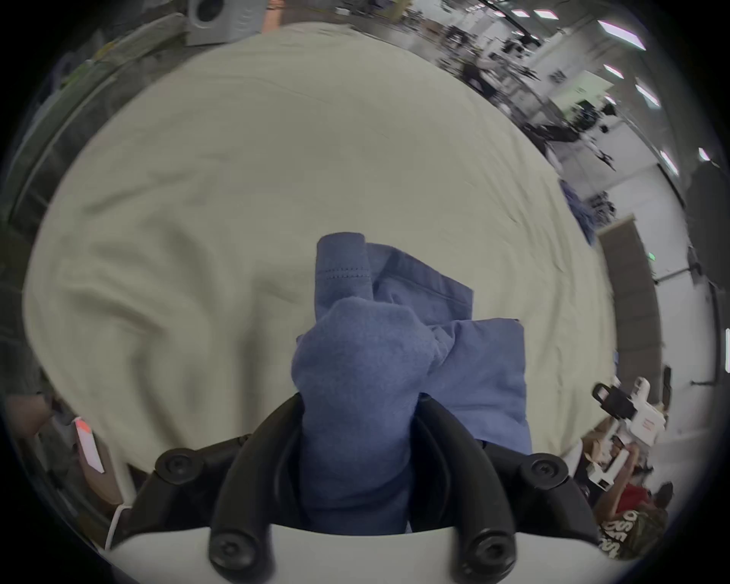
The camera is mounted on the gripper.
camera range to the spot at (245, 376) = 11.3 cm
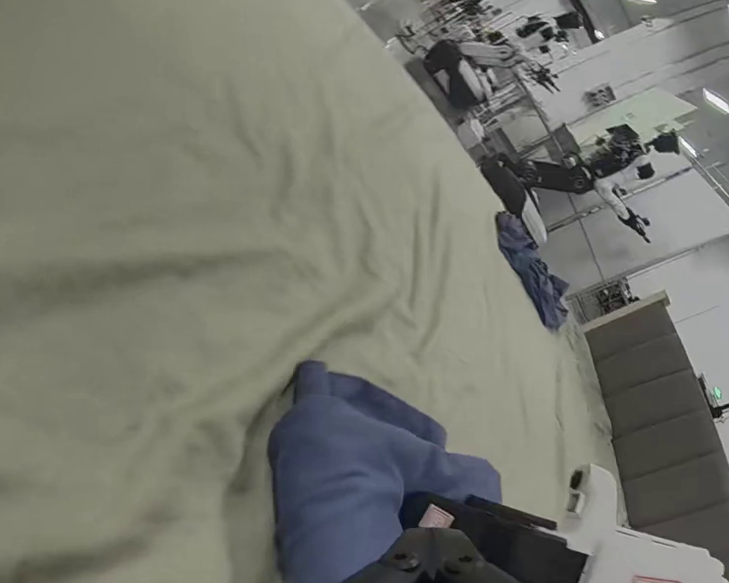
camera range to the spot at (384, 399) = 29.3 cm
